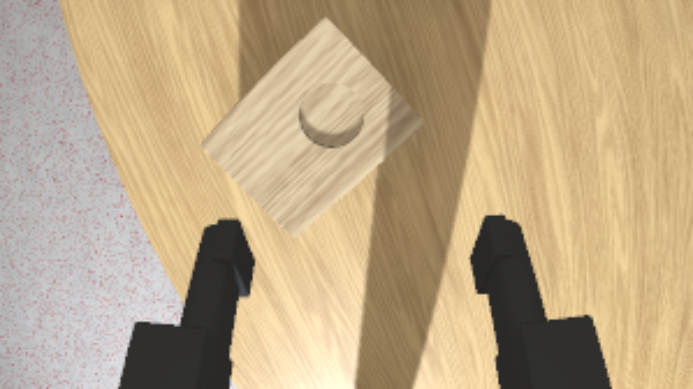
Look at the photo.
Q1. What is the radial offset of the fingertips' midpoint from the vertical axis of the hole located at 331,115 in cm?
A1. Approx. 3 centimeters.

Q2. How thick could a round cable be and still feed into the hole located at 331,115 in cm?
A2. Approx. 3 centimeters.

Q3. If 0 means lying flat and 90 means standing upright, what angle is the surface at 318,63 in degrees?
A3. Approx. 0 deg.

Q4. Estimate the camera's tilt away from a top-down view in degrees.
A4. Approx. 19 deg.

